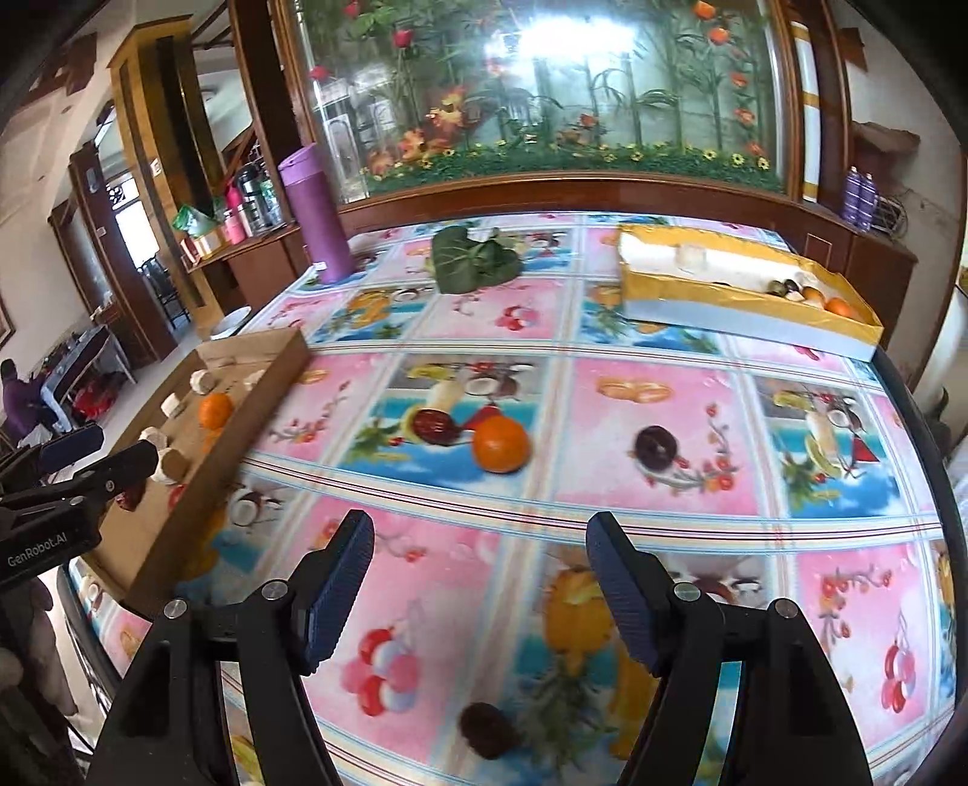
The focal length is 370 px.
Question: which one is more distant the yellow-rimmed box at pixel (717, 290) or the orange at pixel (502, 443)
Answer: yellow-rimmed box

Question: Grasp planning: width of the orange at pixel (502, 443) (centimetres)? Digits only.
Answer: 3.3

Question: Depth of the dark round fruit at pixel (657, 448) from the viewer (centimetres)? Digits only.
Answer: 20.5

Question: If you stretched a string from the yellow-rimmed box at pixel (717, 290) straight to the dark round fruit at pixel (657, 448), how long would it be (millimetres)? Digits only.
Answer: 154

